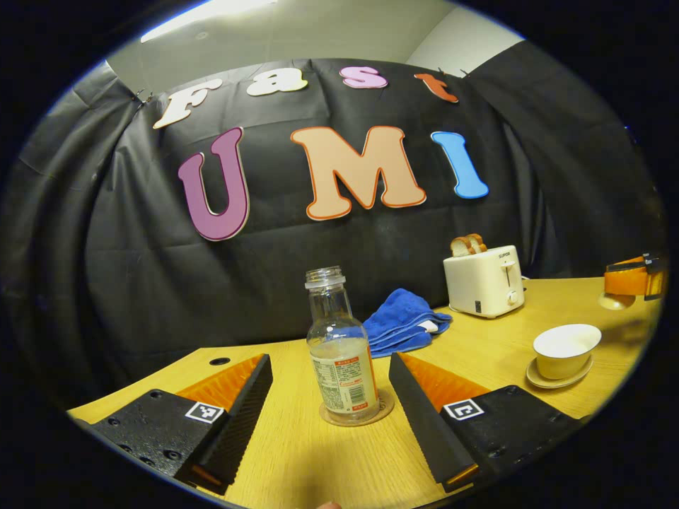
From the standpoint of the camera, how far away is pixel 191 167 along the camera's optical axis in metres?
0.54

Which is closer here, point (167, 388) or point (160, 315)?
point (167, 388)

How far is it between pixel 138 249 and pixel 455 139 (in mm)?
1128

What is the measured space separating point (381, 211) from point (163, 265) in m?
0.66

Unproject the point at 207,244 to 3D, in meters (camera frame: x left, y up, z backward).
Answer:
(0.363, 0.032, -0.550)

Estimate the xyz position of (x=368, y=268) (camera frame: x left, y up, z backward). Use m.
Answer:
(-0.075, -0.042, -0.573)

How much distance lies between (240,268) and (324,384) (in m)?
0.45

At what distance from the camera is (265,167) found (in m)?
0.56

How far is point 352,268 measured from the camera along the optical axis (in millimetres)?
568

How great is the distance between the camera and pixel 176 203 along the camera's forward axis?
54.1cm

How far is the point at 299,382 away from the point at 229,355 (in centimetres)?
27.0

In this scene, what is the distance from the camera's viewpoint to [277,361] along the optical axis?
0.42m

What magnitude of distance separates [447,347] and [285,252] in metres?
0.44

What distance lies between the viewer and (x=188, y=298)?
0.54 m

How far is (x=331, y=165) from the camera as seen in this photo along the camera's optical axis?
1.843 feet

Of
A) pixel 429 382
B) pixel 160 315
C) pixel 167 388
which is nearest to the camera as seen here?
pixel 429 382

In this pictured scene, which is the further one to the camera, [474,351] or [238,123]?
[238,123]

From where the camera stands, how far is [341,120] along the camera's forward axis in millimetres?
580

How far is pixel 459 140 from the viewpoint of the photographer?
616mm

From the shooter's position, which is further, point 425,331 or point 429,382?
point 425,331

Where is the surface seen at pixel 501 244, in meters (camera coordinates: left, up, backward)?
(-0.522, 0.038, -0.594)

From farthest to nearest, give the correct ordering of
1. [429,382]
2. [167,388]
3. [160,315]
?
[160,315], [167,388], [429,382]

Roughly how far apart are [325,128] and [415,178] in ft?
1.01
